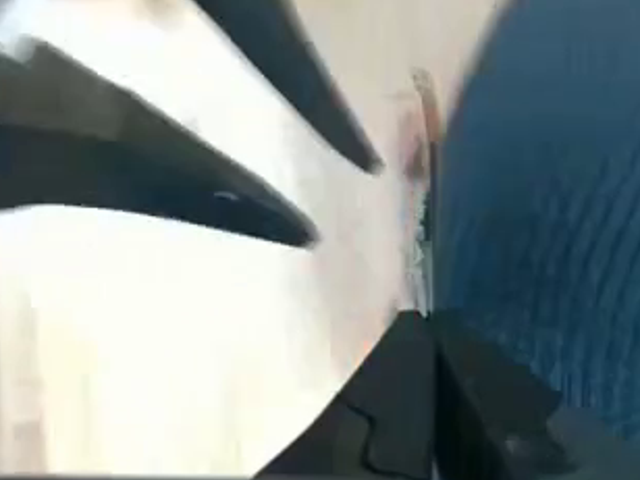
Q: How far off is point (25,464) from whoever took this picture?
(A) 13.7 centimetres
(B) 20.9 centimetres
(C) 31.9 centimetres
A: (C)
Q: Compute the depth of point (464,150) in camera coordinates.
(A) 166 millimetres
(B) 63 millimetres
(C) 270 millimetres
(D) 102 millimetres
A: (A)
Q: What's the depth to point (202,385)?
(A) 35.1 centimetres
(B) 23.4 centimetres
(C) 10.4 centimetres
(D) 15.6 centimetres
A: (B)
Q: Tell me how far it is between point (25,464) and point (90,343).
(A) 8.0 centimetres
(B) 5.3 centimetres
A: (A)
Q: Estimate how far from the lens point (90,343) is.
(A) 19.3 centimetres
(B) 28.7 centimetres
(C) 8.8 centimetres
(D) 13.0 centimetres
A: (B)
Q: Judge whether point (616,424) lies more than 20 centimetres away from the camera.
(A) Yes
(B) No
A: (B)
